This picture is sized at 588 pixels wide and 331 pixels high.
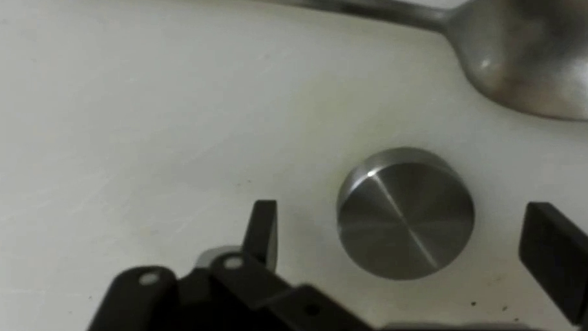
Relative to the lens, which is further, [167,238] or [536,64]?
[167,238]

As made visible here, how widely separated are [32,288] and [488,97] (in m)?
0.18

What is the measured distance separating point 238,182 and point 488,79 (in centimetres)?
8.7

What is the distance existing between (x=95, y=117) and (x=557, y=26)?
14.2 cm

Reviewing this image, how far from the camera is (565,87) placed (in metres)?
0.13

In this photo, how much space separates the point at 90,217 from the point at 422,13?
0.434ft

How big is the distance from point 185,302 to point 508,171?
4.50 inches

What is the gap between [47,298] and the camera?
187 mm

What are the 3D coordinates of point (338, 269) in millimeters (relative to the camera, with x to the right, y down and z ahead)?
(17, 39, 176)

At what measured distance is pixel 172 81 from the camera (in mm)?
154

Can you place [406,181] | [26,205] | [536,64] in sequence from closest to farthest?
[536,64] → [406,181] → [26,205]

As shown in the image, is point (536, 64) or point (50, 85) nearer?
point (536, 64)

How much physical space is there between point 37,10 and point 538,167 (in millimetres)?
169

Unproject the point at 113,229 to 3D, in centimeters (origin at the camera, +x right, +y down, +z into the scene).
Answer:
(-6.5, 2.3, 17.4)

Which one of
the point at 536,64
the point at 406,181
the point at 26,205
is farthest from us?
the point at 26,205

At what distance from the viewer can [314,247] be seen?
17.3 centimetres

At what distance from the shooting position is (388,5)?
0.454 ft

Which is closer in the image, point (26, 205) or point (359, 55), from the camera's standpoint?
point (359, 55)

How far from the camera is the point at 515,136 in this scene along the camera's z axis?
156mm

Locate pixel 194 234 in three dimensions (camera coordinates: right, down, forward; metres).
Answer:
(-0.036, 0.025, 0.173)

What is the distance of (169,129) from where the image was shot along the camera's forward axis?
0.16 metres

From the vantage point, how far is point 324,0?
139 mm

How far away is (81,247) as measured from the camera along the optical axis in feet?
0.58
